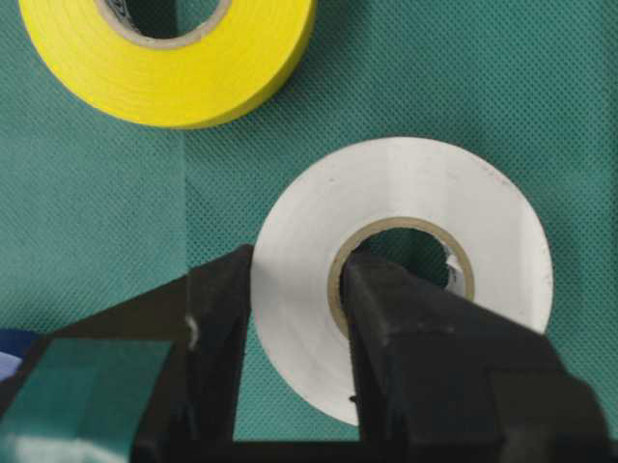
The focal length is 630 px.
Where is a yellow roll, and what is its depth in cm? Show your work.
Position in the image: (173, 68)
Endpoints: (45, 64), (296, 64)
Apparent size = 296 - 45 = 251 px
Physical size ~ 6.3 cm
Distance = focal length * physical size / apparent size = 630 * 6.3 / 251 = 15.8 cm
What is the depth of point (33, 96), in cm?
17.7
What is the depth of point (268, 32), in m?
0.15
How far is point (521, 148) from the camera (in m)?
0.17
